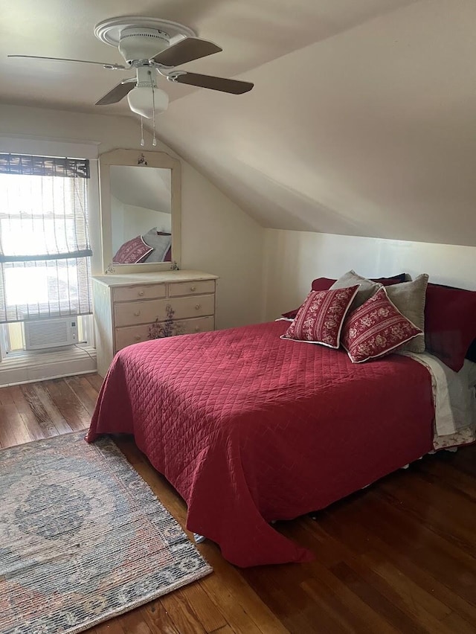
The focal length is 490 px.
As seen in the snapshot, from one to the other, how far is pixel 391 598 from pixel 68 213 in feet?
11.1

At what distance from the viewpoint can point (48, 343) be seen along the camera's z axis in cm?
406

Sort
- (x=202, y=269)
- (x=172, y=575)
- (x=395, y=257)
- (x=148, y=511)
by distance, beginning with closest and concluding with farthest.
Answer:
1. (x=172, y=575)
2. (x=148, y=511)
3. (x=395, y=257)
4. (x=202, y=269)

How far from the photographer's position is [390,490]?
2.57m

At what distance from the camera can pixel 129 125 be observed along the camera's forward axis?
13.3 feet

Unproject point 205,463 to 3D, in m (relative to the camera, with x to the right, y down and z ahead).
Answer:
(-0.14, 0.63, 2.10)

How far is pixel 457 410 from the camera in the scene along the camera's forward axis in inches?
110

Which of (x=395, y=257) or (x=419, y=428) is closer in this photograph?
(x=419, y=428)

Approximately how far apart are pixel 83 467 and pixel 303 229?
2719 mm

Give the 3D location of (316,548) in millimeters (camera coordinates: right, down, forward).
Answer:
(343, 1011, 2145)

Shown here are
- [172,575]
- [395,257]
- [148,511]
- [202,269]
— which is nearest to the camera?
[172,575]

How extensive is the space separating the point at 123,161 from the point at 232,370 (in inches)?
90.9

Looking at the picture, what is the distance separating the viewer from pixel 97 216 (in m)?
4.04

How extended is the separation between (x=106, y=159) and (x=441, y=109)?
8.88 feet

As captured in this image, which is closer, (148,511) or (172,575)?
(172,575)

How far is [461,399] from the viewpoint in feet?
9.18

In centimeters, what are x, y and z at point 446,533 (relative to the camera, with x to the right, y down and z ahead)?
(96, 99, 224)

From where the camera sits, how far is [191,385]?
2.43m

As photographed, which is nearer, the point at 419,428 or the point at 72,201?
the point at 419,428

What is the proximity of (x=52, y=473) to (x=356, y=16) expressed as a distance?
8.48 feet

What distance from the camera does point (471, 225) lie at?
286 centimetres

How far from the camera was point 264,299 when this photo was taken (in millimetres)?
5051

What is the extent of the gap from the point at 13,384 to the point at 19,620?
8.05 ft
